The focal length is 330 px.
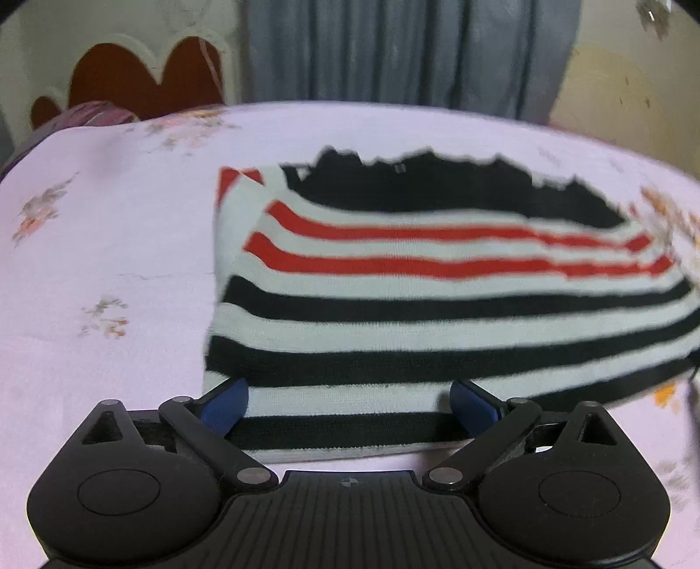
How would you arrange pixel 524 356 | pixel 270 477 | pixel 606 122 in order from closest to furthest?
pixel 270 477, pixel 524 356, pixel 606 122

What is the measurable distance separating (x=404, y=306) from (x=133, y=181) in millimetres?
294

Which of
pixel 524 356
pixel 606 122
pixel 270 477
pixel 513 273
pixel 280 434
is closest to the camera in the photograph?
pixel 270 477

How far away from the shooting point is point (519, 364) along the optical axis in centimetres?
15.7

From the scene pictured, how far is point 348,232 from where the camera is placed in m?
0.22

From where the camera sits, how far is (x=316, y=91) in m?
1.21

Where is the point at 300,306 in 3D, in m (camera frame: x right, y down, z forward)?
(-0.029, 0.002, 0.172)

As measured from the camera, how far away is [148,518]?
0.04 m

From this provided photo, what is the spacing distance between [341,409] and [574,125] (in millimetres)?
1985

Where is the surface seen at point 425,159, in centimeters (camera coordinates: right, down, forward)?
(7.0, -14.2, 29.7)

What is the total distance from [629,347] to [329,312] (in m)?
0.20

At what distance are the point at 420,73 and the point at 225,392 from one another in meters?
1.53

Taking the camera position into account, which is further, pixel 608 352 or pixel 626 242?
pixel 626 242

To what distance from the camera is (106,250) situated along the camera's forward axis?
0.19 meters

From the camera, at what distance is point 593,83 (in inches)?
43.76

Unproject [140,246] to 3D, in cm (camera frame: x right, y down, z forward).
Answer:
(-15.2, -4.1, 19.3)

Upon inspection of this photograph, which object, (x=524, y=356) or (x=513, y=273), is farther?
(x=513, y=273)

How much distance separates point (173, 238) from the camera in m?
0.20

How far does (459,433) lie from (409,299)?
0.08 m

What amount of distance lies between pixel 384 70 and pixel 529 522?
5.041 feet

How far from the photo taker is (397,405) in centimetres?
14.0

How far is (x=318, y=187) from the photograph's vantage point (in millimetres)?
252

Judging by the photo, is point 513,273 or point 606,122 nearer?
point 513,273
